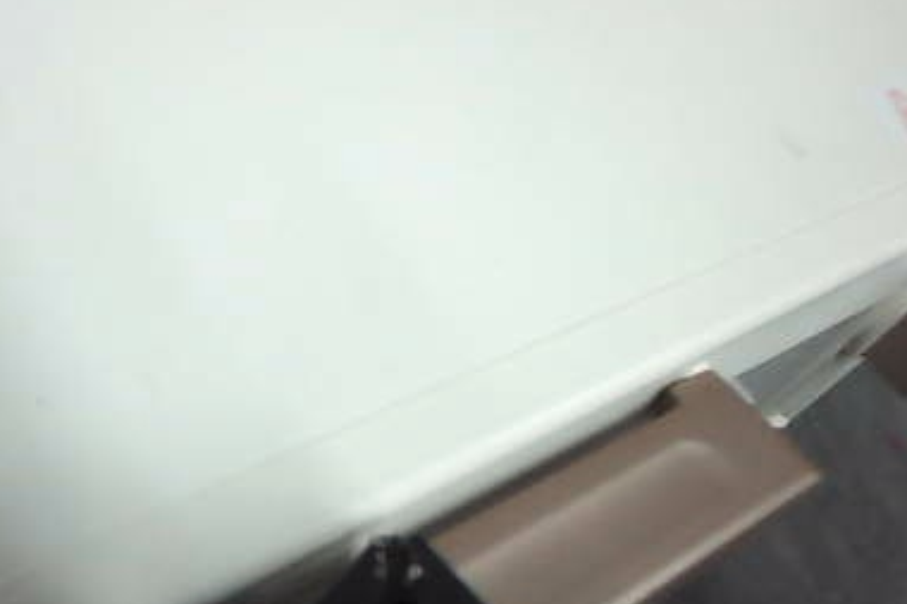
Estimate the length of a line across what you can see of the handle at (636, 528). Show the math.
Actual span ~ 2.4 cm
Endpoints: (586, 451), (671, 581)
Apparent span = sqrt((671 - 586)**2 + (581 - 451)**2) = 155 px
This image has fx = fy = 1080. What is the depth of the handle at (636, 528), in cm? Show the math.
Distance from the camera = focal length * actual span / apparent span = 1080 * 2.4 / 155 = 16.7 cm
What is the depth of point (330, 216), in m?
0.169
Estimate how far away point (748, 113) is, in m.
0.219
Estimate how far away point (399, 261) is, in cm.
16.7
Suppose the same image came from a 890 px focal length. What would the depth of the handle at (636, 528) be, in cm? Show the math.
Distance from the camera = focal length * actual span / apparent span = 890 * 2.4 / 155 = 13.8 cm
